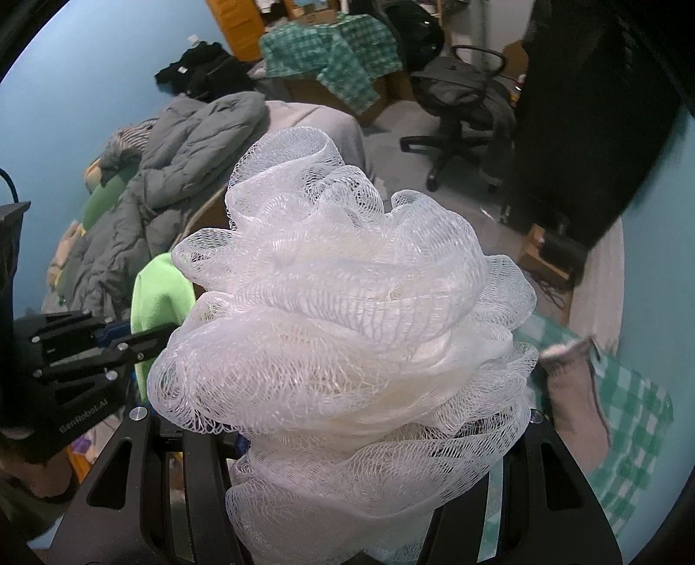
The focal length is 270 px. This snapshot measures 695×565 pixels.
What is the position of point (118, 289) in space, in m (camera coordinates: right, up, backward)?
(-0.708, -0.025, -0.668)

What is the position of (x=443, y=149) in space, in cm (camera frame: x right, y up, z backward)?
(56.3, 68.4, -119.5)

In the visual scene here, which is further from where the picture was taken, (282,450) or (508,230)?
(508,230)

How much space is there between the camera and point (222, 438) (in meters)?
0.063

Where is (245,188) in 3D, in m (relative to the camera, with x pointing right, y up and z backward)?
(-0.033, 0.034, -0.092)

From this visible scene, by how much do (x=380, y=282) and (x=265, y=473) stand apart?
67mm

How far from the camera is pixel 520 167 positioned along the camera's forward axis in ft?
2.464

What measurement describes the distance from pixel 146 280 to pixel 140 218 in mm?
908

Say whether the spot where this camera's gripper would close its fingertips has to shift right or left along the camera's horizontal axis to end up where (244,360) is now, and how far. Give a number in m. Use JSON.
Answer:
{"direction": "left", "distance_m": 0.024}

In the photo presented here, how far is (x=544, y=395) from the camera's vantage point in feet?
0.793

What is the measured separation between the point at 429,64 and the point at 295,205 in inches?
54.28

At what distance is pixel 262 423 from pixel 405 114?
1983 mm

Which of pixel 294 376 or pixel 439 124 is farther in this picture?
pixel 439 124

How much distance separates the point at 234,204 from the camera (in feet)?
0.301

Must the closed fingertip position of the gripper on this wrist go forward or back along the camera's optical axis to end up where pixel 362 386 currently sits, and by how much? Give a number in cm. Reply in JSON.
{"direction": "back", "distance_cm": 6.5}

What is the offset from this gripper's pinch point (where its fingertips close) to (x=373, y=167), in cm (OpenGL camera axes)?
(21.3, 67.6, -127.7)

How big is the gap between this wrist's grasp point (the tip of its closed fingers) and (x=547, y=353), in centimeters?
26.9

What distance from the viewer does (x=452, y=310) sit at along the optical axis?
66 mm

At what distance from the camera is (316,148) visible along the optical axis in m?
0.095

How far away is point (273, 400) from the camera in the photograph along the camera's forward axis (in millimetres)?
62

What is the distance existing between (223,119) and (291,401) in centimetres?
113.7

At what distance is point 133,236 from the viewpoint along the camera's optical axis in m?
0.721

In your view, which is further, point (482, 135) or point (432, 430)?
point (482, 135)

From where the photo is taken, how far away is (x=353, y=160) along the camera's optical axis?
110.8 cm

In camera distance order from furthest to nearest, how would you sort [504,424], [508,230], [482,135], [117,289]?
[482,135] → [508,230] → [117,289] → [504,424]

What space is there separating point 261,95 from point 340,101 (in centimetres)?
58.3

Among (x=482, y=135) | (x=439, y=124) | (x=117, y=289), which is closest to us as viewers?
(x=117, y=289)
